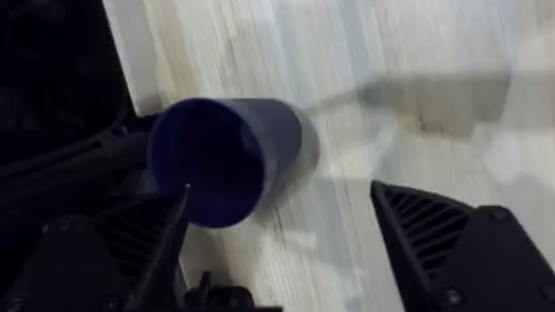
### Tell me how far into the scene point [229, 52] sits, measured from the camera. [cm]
It's 31.1cm away.

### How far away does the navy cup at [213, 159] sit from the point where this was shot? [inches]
Somewhere near 11.2in.

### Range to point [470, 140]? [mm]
It's 264mm away.

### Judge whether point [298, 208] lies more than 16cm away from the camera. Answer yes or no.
Yes.

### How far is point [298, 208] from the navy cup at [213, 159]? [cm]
8.3cm or so.

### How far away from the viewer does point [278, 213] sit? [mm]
Depth: 329mm.

